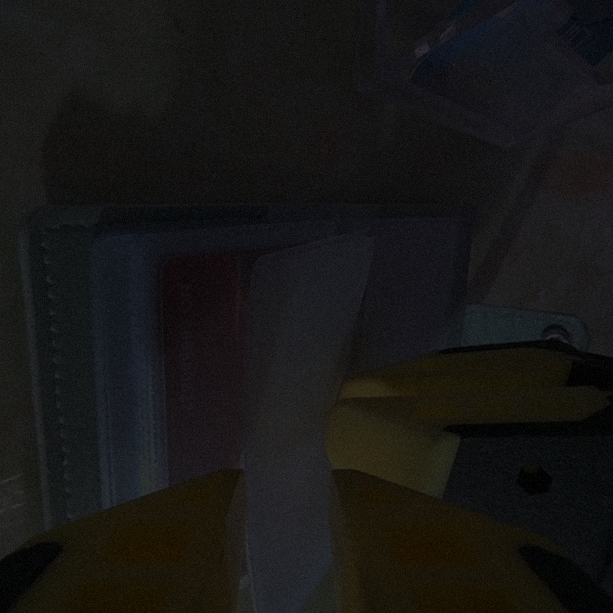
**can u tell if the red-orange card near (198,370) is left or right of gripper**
left

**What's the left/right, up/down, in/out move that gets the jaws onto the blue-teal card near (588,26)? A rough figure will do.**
right: 4 inches, then up: 3 inches, then forward: 4 inches

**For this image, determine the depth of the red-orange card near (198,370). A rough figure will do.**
4 inches

